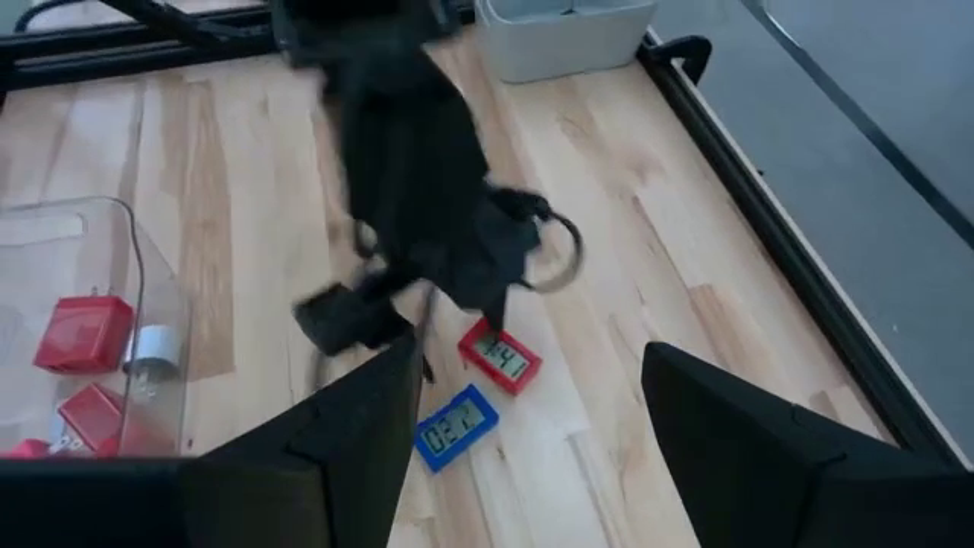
Tell me how much farther the gripper must advance to line up with the small blue clock at (448, 433). Give it in centimeters.
Answer: 20.5 centimeters
Is the red block at (89, 326) less than 20 centimeters from where the fingers end? Write 1 for yes and 0 for no.
Answer: 0
If the hand keeps moving straight where it points, how far until the fingertips are level with the red clock at (498, 355) in centimeters?
Answer: 25.5 centimeters
